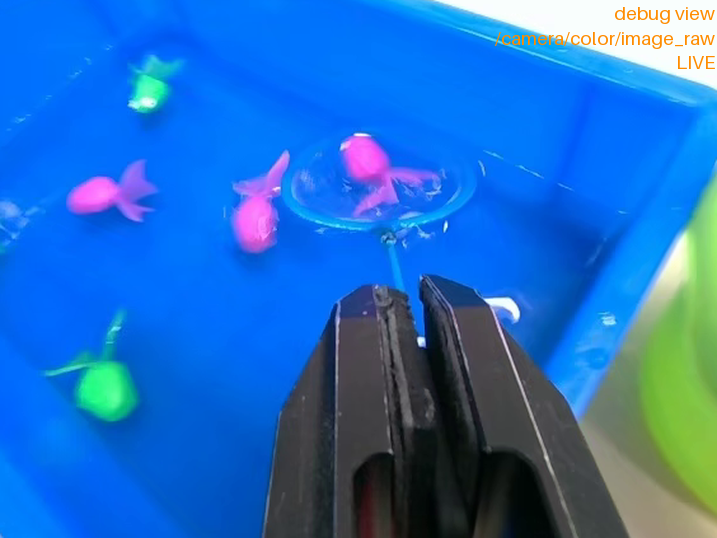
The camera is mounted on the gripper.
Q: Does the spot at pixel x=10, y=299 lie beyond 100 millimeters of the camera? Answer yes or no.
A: Yes
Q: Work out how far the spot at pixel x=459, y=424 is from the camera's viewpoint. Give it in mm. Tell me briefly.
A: Its depth is about 60 millimeters.
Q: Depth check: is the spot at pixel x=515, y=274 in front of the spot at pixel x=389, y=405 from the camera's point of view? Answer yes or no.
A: No
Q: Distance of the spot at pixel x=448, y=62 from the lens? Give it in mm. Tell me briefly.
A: 179 millimeters.
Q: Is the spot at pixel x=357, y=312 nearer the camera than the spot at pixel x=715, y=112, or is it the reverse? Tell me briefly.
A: The closer one is the spot at pixel x=357, y=312.
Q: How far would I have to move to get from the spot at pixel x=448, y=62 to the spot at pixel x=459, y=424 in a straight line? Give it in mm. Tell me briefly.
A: Around 153 millimeters.
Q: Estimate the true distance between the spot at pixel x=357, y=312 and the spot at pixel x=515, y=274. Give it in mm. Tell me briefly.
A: Estimated: 120 millimeters.
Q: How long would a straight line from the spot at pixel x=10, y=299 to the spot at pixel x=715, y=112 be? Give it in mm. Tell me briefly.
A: Somewhere around 265 millimeters.
